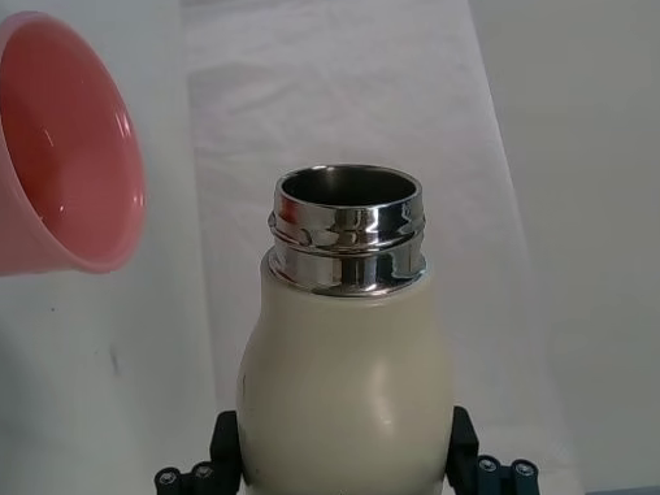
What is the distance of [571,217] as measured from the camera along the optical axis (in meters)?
0.726

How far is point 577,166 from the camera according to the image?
0.717 metres

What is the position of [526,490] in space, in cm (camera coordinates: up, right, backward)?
(-6.9, 5.6, -14.4)

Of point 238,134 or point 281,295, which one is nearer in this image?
point 281,295

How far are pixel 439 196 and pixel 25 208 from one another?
0.451m

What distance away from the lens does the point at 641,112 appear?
2.256 ft

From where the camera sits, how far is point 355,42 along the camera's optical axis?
570mm

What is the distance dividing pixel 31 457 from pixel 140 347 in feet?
0.370

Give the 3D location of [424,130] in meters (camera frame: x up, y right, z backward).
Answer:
(0.122, 0.098, -0.539)

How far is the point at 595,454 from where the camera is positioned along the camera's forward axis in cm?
66.6

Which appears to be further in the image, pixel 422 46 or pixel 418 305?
pixel 422 46

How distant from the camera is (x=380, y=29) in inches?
22.49

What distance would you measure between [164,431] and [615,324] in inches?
24.06

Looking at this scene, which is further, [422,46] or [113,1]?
[422,46]

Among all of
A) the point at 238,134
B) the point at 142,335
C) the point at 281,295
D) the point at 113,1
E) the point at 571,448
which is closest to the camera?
the point at 281,295

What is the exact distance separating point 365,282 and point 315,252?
0.050ft

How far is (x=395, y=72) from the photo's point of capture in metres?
0.557

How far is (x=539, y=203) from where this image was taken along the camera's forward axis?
75.0cm

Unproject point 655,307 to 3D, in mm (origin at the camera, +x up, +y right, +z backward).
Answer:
(-78, 426, -669)

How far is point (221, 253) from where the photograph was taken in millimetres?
530

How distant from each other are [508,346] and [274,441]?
0.384 metres

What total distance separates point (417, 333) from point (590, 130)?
674mm

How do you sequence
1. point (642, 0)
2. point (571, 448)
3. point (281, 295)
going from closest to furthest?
point (281, 295) < point (571, 448) < point (642, 0)
